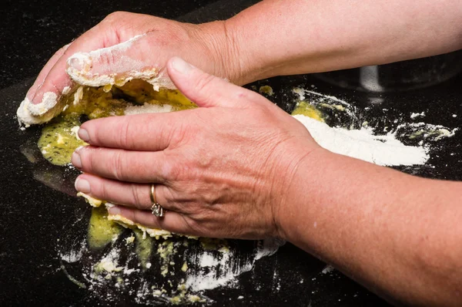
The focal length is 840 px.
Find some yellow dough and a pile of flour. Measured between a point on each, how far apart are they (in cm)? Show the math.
Yellow dough: at (95, 109), depth: about 63.8 cm
Pile of flour: at (364, 144), depth: about 61.5 cm
Gap in the image plane: about 20.3 cm
Depth gap = 63.8 - 61.5 = 2.3 cm
Total distance = sqrt(gap in the image plane^2 + depth gap^2) = sqrt(20.3^2 + 2.3^2) = 20.4 cm
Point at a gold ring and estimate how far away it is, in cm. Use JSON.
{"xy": [155, 204], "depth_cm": 54.7}
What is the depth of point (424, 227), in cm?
48.1
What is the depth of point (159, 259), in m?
0.554
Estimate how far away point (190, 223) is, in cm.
55.0
